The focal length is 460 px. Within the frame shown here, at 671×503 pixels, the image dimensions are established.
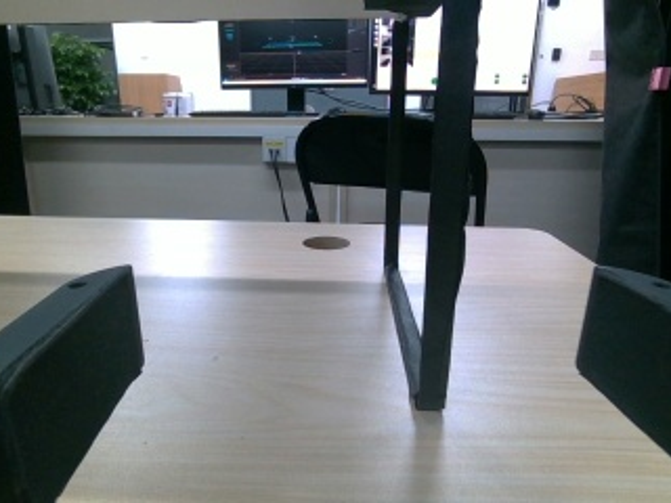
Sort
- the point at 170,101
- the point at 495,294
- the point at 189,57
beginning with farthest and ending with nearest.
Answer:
1. the point at 189,57
2. the point at 170,101
3. the point at 495,294

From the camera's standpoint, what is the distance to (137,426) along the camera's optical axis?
19.2 cm

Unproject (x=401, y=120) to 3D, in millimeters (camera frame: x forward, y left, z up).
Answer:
(352, -50, 100)

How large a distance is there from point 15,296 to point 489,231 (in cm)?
47.5

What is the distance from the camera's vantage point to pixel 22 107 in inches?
72.81

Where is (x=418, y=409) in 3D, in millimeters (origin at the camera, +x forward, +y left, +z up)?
(210, -38, -72)

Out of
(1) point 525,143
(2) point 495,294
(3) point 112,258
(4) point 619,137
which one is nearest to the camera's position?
(2) point 495,294

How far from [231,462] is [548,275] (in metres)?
0.323

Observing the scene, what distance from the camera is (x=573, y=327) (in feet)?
0.978

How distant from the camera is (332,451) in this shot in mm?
182

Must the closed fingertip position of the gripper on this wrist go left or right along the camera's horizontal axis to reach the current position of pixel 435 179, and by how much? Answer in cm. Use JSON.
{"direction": "right", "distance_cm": 3.3}

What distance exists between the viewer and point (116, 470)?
0.167 metres

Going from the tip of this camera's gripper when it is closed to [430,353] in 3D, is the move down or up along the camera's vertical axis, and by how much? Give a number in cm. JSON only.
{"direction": "down", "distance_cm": 3.7}

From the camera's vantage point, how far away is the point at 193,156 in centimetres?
158.8

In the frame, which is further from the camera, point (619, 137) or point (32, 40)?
point (32, 40)

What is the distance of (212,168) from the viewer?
62.97 inches

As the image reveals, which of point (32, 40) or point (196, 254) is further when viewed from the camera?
point (32, 40)

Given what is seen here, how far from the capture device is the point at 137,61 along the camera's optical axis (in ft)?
12.717

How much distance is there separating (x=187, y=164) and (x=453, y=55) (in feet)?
5.134

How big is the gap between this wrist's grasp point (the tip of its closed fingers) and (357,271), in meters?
0.289

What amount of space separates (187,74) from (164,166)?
8.648 ft

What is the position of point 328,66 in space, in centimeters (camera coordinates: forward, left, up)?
(180.5, 3.0, 73.5)

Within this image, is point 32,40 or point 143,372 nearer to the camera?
point 143,372

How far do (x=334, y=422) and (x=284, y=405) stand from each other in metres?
0.026

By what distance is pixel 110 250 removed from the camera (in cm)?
44.8

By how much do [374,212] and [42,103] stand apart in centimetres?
158.4

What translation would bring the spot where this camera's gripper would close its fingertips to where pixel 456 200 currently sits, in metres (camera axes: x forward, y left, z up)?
(0.060, -0.041, 0.026)
